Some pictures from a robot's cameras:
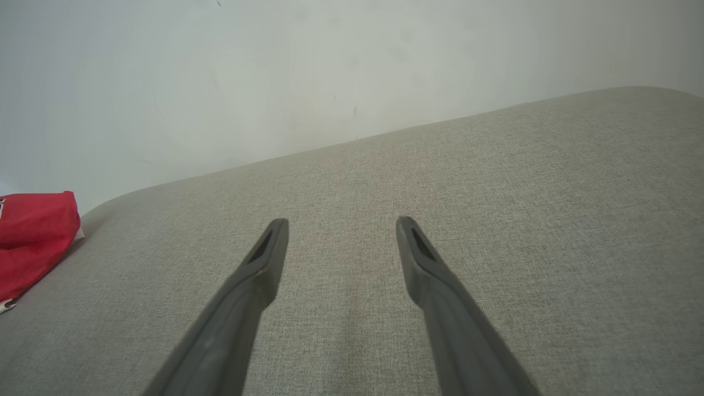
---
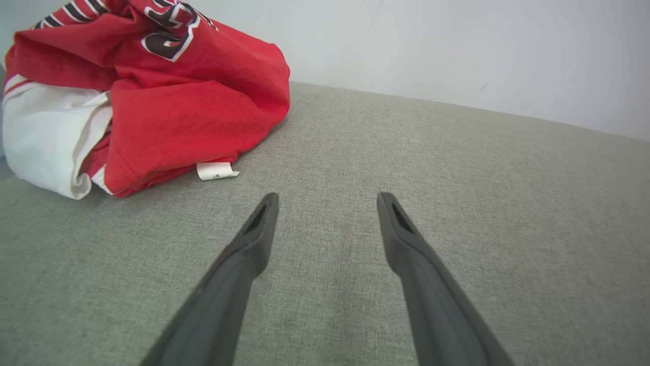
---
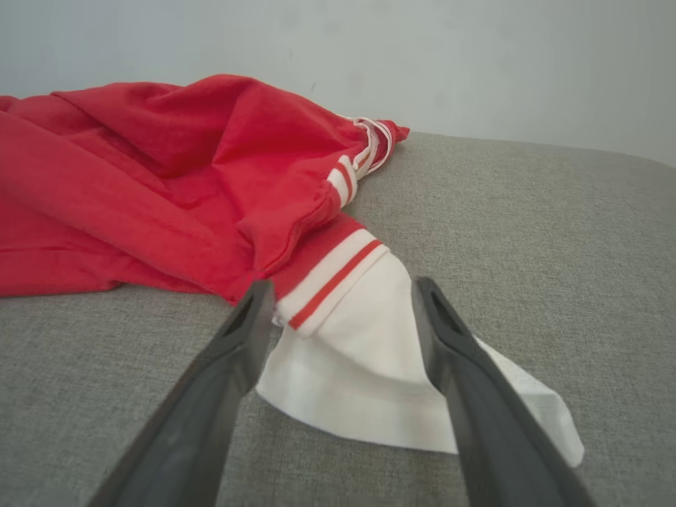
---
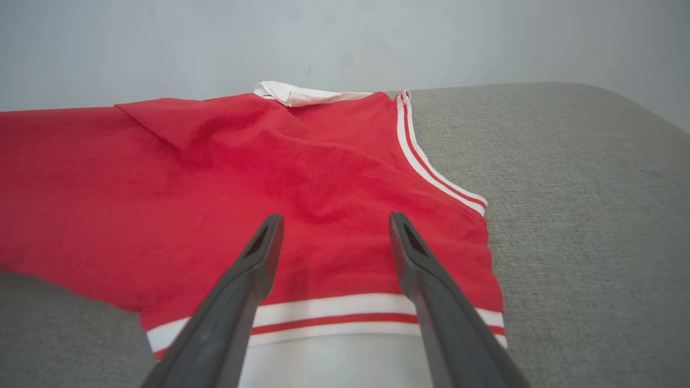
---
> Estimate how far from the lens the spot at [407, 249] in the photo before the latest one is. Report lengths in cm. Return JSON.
{"value_cm": 19.6}
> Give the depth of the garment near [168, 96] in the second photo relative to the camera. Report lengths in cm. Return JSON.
{"value_cm": 17.3}
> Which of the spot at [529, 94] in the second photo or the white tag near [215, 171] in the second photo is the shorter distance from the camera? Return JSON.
{"value": "white tag near [215, 171] in the second photo"}
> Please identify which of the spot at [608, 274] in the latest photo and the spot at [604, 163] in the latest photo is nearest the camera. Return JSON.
{"value": "spot at [608, 274] in the latest photo"}
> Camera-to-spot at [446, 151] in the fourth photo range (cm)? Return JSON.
{"value_cm": 21.3}
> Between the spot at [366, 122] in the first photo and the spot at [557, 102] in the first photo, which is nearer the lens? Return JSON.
{"value": "spot at [557, 102] in the first photo"}
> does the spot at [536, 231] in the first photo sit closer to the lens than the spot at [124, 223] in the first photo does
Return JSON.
{"value": true}
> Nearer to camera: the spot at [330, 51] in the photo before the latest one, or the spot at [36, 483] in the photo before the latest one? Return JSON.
{"value": "spot at [36, 483] in the photo before the latest one"}
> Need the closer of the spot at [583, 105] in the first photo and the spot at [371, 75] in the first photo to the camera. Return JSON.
{"value": "spot at [583, 105] in the first photo"}
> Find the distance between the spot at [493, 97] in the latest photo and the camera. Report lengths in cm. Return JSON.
{"value_cm": 29.7}
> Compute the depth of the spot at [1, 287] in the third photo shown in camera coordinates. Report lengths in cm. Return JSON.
{"value_cm": 16.5}
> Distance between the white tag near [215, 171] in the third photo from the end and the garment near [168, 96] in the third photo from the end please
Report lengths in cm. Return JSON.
{"value_cm": 6.2}
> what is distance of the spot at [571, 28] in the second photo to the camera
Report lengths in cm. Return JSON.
{"value_cm": 43.2}
